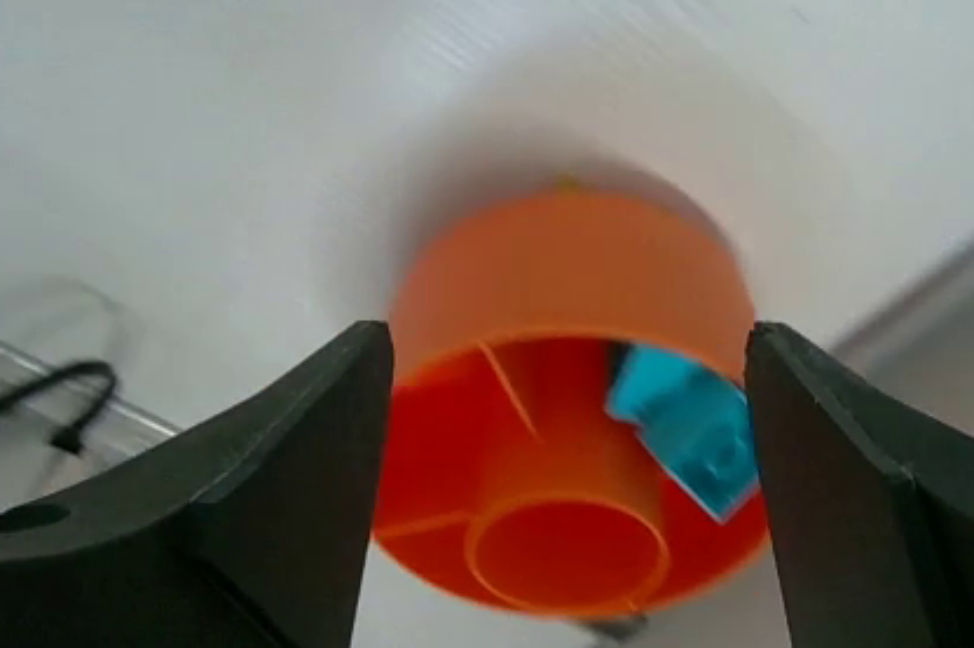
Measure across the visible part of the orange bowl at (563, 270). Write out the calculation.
Actual size ≈ 14.6 cm
Edge pixels: (563, 616), (596, 187)
Size in the image = √((596 - 563)² + (616 - 187)²) = 430 px
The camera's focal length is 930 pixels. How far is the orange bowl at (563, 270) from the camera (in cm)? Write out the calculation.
Distance = focal length × actual size / size in the image = 930 × 14.6 / 430 = 31.6 cm
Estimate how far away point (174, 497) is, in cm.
8.1
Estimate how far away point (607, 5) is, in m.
0.31
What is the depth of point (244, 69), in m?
0.32
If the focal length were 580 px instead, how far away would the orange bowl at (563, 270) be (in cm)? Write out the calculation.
Distance = focal length × actual size / size in the image = 580 × 14.6 / 430 = 19.7 cm
